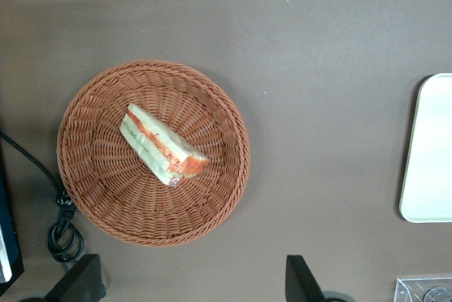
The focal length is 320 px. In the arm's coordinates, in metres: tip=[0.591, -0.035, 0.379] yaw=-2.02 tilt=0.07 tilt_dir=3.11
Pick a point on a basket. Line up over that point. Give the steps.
Basket: pixel (109, 183)
Going straight down, the gripper lands at: (204, 141)
Gap right in the picture ~ -0.161 m
Gap up in the picture ~ -0.070 m
Picture right, in the arm's axes = (cos(yaw), sin(yaw)) = (cos(-2.02), sin(-2.02)) = (-0.434, -0.901)
Picture up, in the arm's axes = (-sin(yaw), cos(yaw)) = (0.901, -0.434)
Move = gap right * picture right + gap up * picture up = -0.161 * (-0.434, -0.901) + (-0.070) * (0.901, -0.434) = (0.007, 0.175) m
New position = tip + move = (0.591, -0.035) + (0.007, 0.175) = (0.598, 0.140) m
Length of the move = sqrt(0.007**2 + 0.175**2) = 0.175 m
Already lined up (within 0.02 m)? 0.175 >= 0.02, so no
